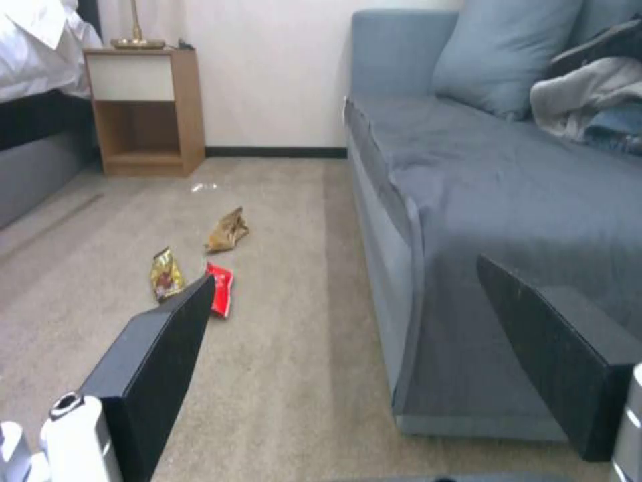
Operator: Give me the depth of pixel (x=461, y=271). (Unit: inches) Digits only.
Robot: 15
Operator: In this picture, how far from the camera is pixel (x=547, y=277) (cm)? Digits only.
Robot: 39
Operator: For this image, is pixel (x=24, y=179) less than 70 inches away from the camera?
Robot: yes
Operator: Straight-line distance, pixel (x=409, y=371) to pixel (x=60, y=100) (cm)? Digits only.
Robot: 170
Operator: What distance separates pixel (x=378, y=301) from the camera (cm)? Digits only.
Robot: 62
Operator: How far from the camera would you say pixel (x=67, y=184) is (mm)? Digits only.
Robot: 1508
